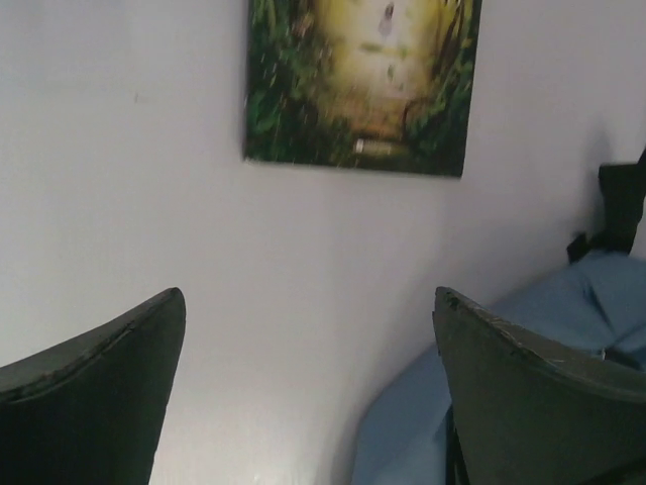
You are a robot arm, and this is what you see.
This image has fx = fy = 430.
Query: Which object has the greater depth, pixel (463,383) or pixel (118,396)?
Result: pixel (463,383)
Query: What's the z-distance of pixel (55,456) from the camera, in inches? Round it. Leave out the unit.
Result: 3
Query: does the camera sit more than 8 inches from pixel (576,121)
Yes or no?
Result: Yes.
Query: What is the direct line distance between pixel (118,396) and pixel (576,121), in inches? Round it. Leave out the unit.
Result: 15
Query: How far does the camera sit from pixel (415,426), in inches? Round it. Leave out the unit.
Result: 11
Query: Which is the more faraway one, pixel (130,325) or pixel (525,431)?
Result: pixel (130,325)
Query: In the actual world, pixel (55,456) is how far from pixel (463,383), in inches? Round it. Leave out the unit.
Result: 4
